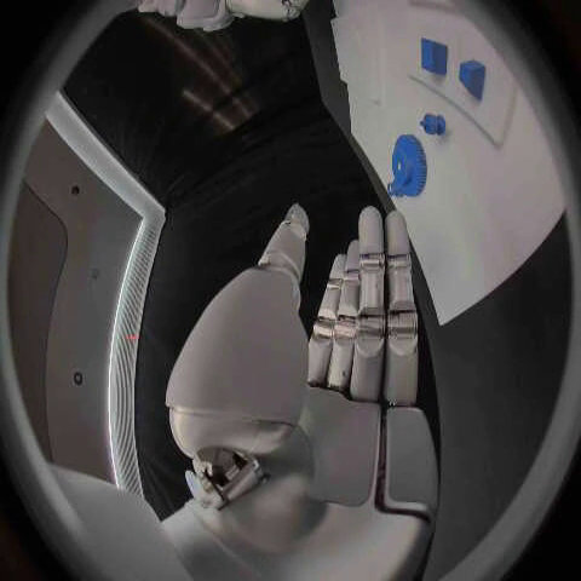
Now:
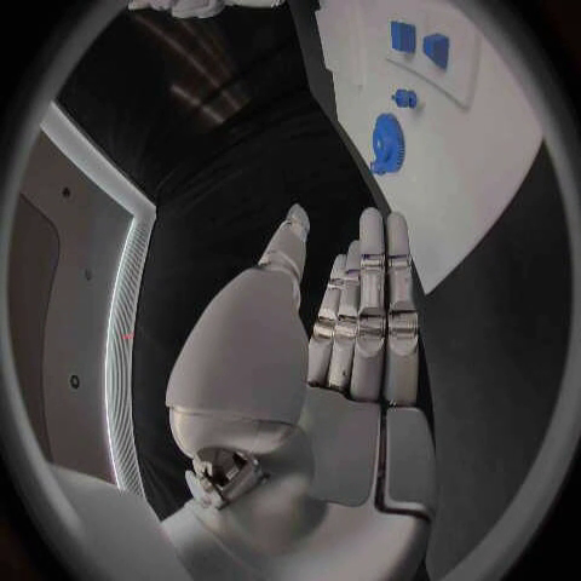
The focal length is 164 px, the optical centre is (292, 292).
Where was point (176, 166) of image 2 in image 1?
[186, 171]
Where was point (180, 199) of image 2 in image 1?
[190, 203]
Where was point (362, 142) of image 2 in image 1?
[379, 160]
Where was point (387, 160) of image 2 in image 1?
[407, 184]
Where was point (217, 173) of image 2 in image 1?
[227, 180]
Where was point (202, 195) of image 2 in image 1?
[212, 201]
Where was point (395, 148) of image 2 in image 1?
[416, 172]
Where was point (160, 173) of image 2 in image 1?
[170, 177]
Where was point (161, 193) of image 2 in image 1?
[171, 196]
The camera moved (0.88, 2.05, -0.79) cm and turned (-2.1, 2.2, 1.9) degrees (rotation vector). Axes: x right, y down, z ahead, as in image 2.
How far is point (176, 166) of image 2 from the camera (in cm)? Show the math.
Same point in image 1: (186, 171)
Lens distortion: too large to triangulate
Depth by eye ~ 138.3 cm
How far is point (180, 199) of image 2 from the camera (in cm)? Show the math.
Same point in image 1: (190, 203)
Lens distortion: too large to triangulate
Depth by eye ~ 152.0 cm
